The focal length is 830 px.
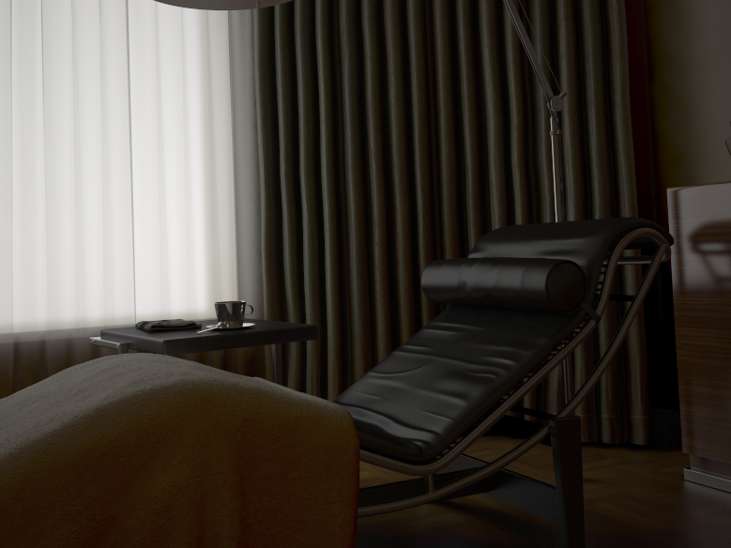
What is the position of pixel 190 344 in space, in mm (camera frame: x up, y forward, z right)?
(-194, 2296, -482)

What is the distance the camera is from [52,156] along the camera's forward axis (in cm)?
314

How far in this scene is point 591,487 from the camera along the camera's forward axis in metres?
2.58

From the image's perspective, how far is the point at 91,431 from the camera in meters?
1.46

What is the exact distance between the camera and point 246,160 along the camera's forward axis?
11.5 feet

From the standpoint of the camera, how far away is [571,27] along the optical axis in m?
3.06

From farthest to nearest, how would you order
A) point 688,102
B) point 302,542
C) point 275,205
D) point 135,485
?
point 275,205
point 688,102
point 302,542
point 135,485

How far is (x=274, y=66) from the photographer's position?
3.47 m

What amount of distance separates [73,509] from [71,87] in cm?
218

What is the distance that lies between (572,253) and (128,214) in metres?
1.88

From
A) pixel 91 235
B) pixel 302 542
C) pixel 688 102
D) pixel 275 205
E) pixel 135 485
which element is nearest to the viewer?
pixel 135 485

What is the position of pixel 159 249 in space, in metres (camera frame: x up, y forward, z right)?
(0.10, 3.34, -0.84)

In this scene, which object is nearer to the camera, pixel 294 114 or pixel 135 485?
pixel 135 485

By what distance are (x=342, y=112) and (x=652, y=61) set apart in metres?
1.22

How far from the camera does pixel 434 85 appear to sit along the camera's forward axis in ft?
10.8

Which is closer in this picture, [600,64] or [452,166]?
[600,64]

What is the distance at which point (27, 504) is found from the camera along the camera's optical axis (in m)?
1.40

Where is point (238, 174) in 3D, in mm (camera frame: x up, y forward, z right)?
(424, 3482, -538)

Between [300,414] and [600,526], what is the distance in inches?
40.0

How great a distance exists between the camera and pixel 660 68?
3.13 meters

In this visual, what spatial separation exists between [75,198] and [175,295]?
0.56m

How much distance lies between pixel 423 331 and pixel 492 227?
967mm

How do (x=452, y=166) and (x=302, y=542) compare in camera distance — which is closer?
(x=302, y=542)
